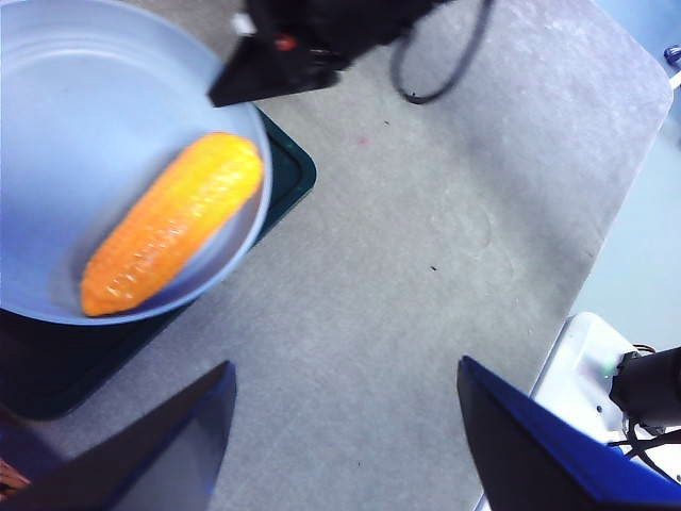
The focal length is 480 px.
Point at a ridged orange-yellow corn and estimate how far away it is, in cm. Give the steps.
Location: (214, 176)
Edges: (84, 311), (248, 140)
Size in the image = √((248 - 84)² + (311 - 140)²) = 237 px
Real size ≈ 14.3 cm
Depth = focal length × real size / size in the image = 480 × 14.3 / 237 = 29.0 cm
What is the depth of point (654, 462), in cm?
41.9
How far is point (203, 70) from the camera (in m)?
0.32
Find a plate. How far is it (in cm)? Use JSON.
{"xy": [104, 84], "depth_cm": 30.3}
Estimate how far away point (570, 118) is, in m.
0.57
